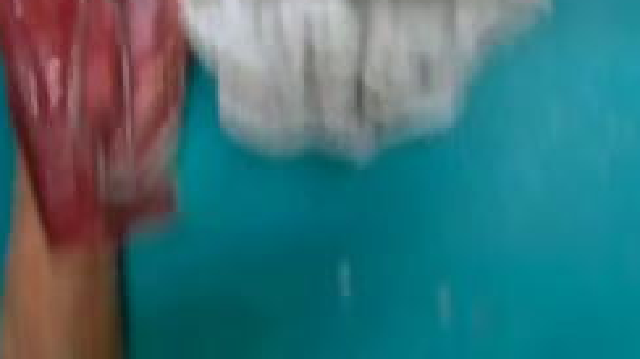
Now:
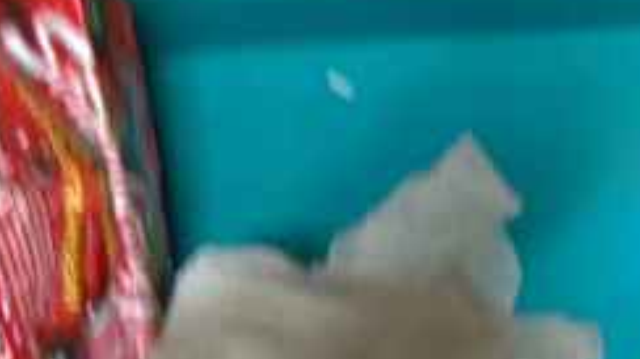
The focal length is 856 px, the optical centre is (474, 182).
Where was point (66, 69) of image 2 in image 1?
out of view
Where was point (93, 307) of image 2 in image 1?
out of view
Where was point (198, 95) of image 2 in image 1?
out of view
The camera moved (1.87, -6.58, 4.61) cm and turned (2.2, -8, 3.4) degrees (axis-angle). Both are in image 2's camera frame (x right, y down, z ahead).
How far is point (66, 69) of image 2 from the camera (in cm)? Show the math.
Match in image 1: out of view, so can't triangulate
Depth by eye: about 14.8 cm
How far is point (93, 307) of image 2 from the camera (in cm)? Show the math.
Match in image 1: out of view, so can't triangulate
Depth by eye: about 16.0 cm
